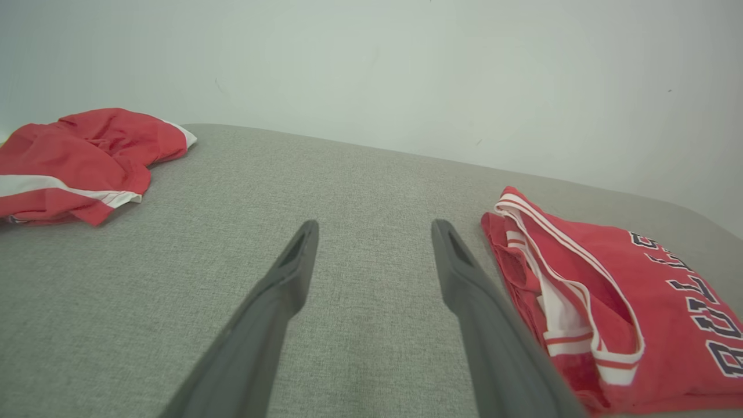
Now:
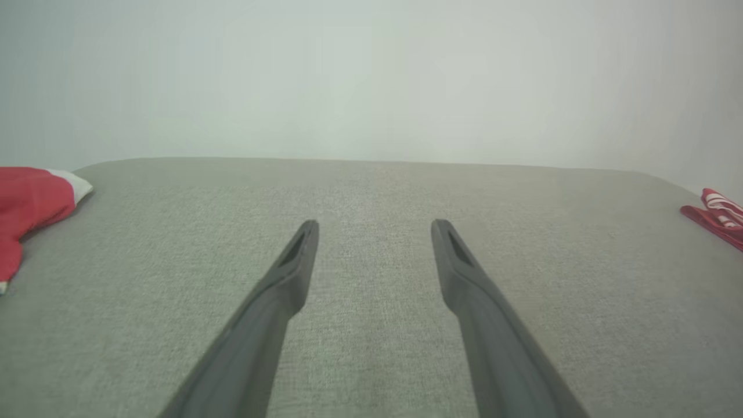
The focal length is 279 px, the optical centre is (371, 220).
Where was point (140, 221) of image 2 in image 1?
[238, 169]
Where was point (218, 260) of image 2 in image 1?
[303, 205]
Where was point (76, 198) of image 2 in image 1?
[187, 145]
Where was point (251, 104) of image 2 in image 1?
[320, 92]
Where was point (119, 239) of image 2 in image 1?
[224, 179]
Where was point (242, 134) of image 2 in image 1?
[308, 118]
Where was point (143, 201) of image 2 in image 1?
[238, 156]
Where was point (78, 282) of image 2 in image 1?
[197, 203]
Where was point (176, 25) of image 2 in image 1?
[270, 16]
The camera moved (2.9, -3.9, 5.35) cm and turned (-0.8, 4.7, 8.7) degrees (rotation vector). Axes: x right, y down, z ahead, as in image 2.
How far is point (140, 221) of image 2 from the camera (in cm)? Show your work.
Same point in image 1: (238, 169)
Lens distortion: too large to triangulate
Depth by eye ≈ 25.2 cm
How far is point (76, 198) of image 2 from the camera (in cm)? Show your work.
Same point in image 1: (187, 145)
Lens distortion: too large to triangulate
Depth by eye ≈ 26.6 cm
